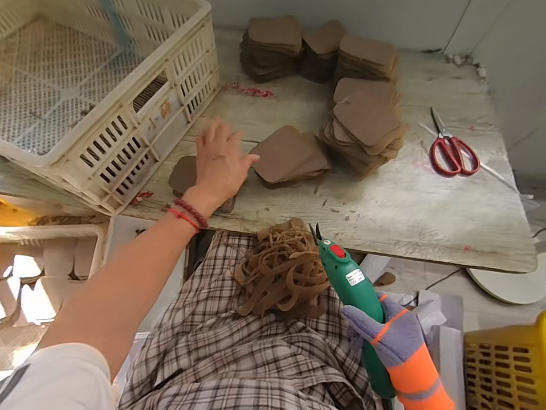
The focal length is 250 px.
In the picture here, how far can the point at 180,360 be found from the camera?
0.395 meters

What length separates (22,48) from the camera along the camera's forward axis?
2.241ft

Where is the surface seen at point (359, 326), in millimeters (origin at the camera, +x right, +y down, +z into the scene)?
(105, 149, 309)

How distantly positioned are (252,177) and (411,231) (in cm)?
33.9

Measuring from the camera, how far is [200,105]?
23.86 inches

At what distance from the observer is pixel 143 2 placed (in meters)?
0.547

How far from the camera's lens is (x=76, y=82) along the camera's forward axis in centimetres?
63.6

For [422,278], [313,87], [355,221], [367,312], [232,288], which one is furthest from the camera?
[422,278]

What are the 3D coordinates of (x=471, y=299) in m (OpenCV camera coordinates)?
(0.772, 0.368, 0.983)

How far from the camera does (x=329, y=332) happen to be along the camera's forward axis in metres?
0.443

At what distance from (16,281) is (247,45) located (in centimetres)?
108.0

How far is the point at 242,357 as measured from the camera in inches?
14.06

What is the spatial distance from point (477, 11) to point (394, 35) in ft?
0.659

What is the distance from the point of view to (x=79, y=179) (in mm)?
381

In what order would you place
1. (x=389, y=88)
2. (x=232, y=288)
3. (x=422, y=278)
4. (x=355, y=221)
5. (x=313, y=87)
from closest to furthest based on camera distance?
1. (x=232, y=288)
2. (x=355, y=221)
3. (x=389, y=88)
4. (x=313, y=87)
5. (x=422, y=278)

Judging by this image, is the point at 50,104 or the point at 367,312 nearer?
the point at 367,312

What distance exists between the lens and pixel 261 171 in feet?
1.551

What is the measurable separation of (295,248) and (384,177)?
0.267 meters

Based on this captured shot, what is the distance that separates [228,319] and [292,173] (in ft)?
0.954

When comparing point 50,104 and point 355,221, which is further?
point 50,104

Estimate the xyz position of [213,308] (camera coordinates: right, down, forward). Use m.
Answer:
(-0.104, 0.179, 0.438)

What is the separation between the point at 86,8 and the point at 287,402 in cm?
92.5

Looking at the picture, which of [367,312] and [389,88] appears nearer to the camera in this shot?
[367,312]
